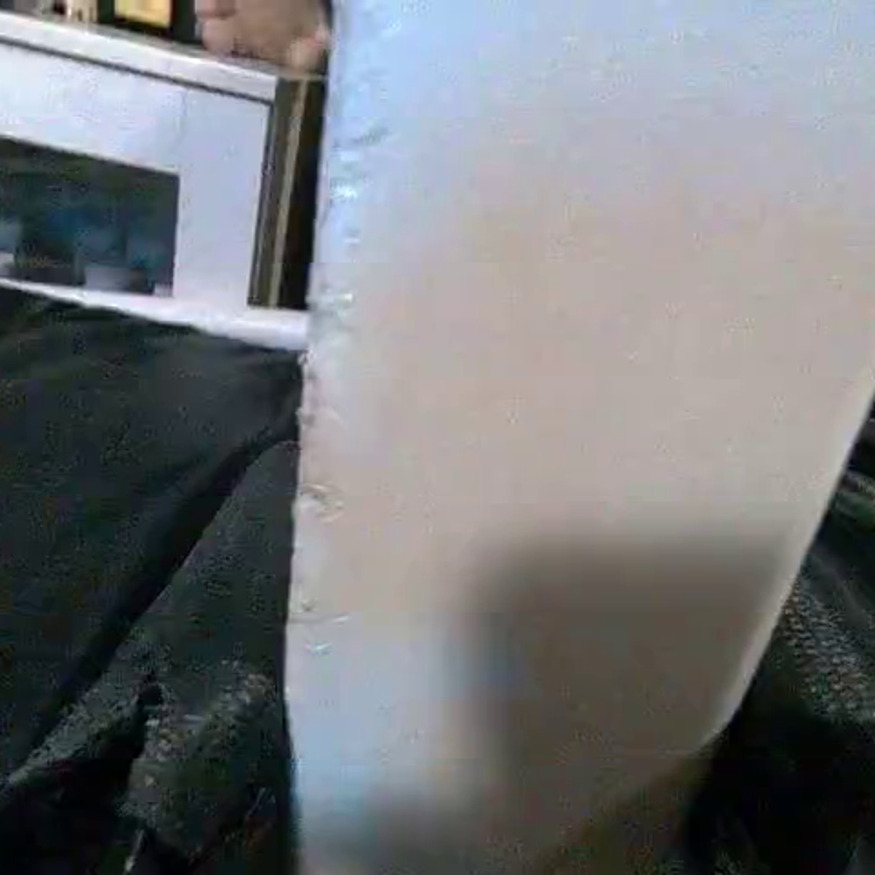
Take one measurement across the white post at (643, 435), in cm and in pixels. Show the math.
Actual size ≈ 4.1 cm
Endpoints: (305, 414), (845, 449)
Size in pixels = sqrt((845 - 305)^2 + (449 - 414)^2) = 541 px
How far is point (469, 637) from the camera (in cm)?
6.3
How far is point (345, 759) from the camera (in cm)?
6.8
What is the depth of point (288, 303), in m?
0.590
